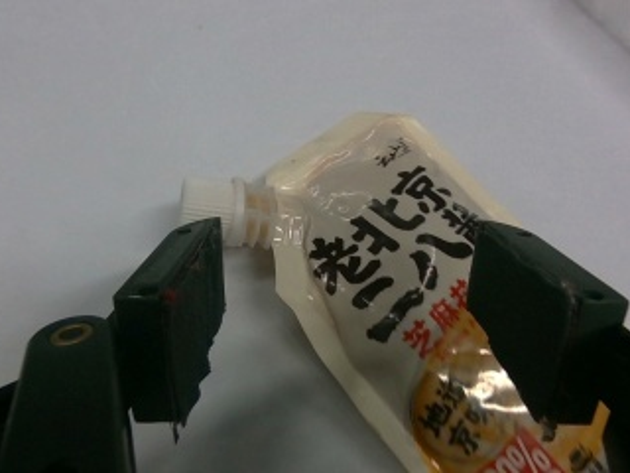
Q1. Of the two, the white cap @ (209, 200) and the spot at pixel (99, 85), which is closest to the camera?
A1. white cap @ (209, 200)

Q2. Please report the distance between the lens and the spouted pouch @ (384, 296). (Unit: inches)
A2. 4.8

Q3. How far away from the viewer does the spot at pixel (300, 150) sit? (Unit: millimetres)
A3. 164

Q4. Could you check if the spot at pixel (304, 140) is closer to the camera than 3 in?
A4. no

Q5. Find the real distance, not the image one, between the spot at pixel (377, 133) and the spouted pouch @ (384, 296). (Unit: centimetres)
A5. 6.8

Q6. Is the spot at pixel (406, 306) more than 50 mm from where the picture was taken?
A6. yes

